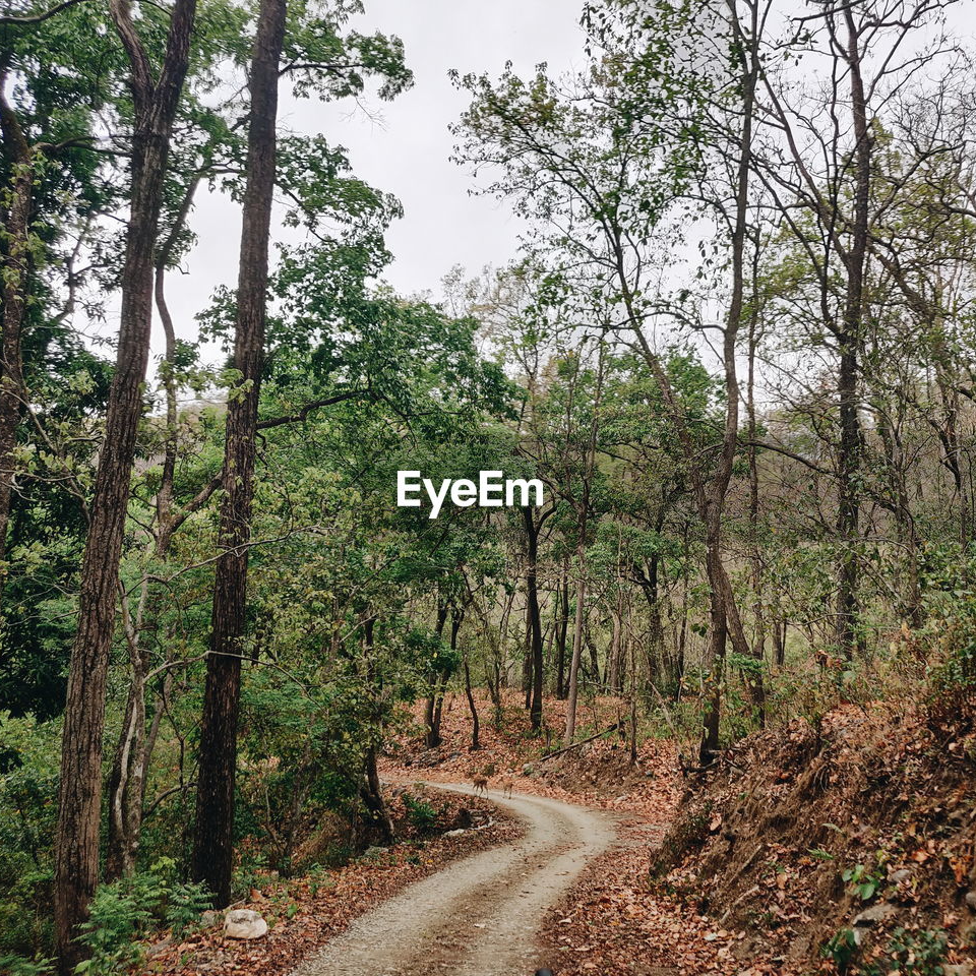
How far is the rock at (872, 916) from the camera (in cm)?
514.8
